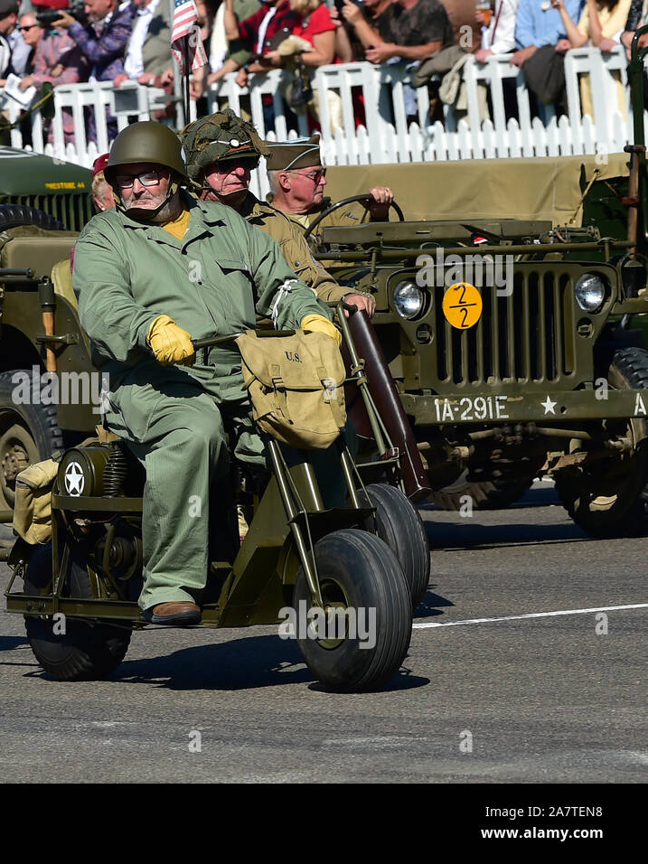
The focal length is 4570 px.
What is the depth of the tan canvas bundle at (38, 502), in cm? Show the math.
Edge pixels: (43, 460), (34, 545)
True size ≈ 32.4 cm
Size in the image = √((43 - 34)² + (545 - 460)²) = 85 px
Depth = focal length · true size / size in the image = 4570 · 32.4 / 85 = 1742.0 cm
